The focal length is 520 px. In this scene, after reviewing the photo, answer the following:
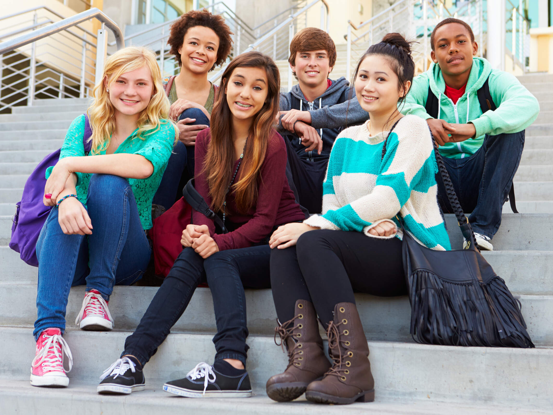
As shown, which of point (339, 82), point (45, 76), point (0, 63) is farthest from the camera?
point (45, 76)

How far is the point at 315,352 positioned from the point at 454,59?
1.53m

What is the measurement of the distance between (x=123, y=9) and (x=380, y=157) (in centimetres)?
936

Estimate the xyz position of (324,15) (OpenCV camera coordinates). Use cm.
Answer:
(61, -245, 663)

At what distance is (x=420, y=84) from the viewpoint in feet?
7.93

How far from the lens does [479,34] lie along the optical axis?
594 centimetres

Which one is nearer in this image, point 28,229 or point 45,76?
point 28,229

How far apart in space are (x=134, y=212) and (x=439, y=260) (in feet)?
3.36

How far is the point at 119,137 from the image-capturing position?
6.63 feet

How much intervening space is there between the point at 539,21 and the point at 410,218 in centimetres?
928

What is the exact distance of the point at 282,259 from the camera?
5.27 ft

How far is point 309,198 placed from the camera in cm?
233

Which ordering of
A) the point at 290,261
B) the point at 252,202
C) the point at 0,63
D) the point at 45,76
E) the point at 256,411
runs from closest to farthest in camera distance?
the point at 256,411 < the point at 290,261 < the point at 252,202 < the point at 0,63 < the point at 45,76

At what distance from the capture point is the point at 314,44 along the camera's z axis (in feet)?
8.09

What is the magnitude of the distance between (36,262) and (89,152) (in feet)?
1.49

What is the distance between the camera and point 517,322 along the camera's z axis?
4.86 feet

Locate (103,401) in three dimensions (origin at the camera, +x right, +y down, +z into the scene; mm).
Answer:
(-471, 528, 1406)

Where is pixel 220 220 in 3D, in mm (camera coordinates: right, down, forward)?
(-205, 49, 1889)

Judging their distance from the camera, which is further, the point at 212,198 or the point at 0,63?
the point at 0,63

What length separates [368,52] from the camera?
1.84m

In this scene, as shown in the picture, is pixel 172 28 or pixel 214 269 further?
pixel 172 28

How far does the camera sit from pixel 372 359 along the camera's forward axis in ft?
4.97

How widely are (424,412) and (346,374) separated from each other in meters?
0.21
